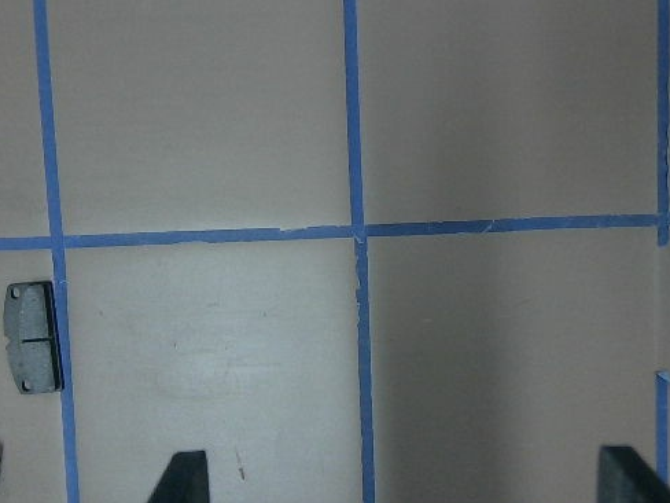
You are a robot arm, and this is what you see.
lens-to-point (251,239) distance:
51 cm
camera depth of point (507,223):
50 cm
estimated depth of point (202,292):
51 cm
